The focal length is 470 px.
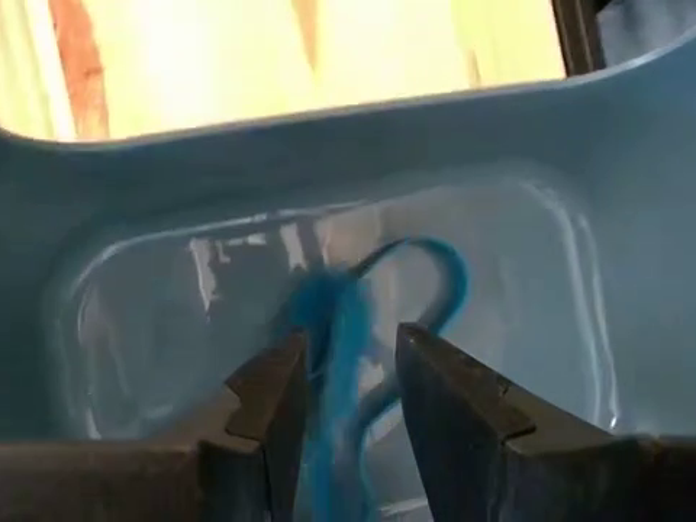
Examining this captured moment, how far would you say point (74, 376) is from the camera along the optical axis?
0.607 ft

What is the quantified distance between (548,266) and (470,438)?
0.183 meters

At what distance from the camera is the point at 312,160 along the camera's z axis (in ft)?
0.537

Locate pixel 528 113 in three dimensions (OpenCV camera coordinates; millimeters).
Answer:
(61, -50, 163)

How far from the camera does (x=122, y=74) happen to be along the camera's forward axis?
0.635 ft

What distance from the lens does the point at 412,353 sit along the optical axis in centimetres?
9.3

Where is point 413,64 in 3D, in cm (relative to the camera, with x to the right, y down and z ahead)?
(3.0, -9.2, 22.2)

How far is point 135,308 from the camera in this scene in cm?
19.1

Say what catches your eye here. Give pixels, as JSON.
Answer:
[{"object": "blue band", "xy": [348, 311]}]

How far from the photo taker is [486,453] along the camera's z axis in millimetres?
65

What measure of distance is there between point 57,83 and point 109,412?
0.459 feet

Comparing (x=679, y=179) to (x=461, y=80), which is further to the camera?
(x=461, y=80)

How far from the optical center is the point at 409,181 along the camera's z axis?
210mm

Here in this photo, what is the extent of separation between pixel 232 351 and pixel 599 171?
173 millimetres

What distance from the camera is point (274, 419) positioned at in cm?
6.3

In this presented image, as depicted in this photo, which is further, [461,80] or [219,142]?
[461,80]

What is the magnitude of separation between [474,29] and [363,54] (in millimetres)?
57

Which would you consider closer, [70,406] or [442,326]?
[70,406]
